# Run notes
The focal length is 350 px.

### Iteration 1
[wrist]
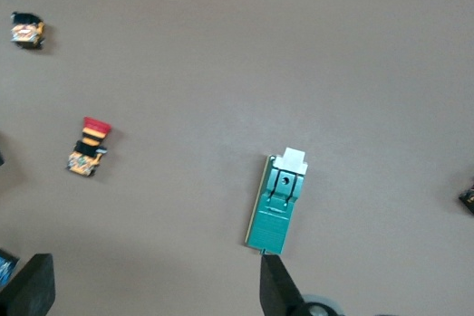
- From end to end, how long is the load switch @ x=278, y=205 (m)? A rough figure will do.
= 0.14

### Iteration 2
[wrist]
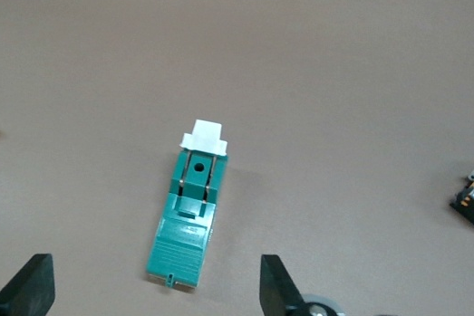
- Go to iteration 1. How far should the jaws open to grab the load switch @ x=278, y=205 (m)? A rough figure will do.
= 0.05
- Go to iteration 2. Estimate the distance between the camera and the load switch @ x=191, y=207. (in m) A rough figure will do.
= 0.30
